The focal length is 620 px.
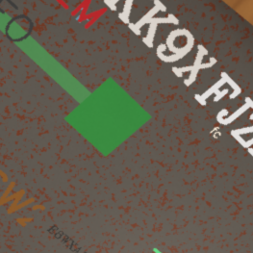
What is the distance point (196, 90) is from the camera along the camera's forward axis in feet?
0.745

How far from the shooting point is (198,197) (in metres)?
0.247

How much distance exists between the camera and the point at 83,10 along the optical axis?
210 millimetres

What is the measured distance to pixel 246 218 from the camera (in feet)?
0.831

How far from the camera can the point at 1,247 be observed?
248mm

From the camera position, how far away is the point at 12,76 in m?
0.217

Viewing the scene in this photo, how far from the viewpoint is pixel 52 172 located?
23.5 centimetres
